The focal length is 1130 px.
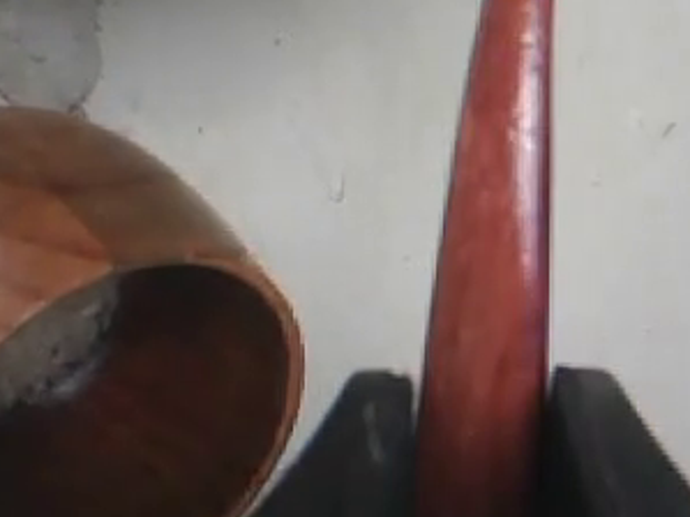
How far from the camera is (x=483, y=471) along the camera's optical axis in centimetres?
10.8

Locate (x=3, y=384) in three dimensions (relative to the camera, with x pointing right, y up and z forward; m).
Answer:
(-0.065, -0.024, 0.236)

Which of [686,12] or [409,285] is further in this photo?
[686,12]

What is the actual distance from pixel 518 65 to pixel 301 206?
0.622 feet

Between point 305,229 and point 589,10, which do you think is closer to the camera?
point 305,229

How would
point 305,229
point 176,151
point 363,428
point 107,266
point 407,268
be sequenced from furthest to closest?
point 407,268, point 305,229, point 176,151, point 107,266, point 363,428

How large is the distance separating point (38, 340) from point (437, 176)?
12.7 cm

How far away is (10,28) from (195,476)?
94mm

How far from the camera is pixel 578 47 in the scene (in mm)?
337

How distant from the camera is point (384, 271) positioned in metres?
0.326

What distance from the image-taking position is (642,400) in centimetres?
44.6

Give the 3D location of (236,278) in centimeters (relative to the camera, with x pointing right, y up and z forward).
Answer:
(-1.8, -0.3, 19.7)

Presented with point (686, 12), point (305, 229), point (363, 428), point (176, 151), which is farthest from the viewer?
point (686, 12)

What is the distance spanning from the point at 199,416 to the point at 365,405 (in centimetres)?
12.2

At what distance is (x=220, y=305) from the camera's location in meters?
0.221

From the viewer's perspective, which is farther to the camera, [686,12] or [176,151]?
[686,12]

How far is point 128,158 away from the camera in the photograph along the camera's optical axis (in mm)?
208

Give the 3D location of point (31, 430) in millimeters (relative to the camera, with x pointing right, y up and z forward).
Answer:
(-60, -33, 236)

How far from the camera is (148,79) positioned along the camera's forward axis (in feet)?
0.838

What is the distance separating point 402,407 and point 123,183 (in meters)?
0.102

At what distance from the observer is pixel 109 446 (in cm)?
23.0

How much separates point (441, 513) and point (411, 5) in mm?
204

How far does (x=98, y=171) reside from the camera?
19.8cm
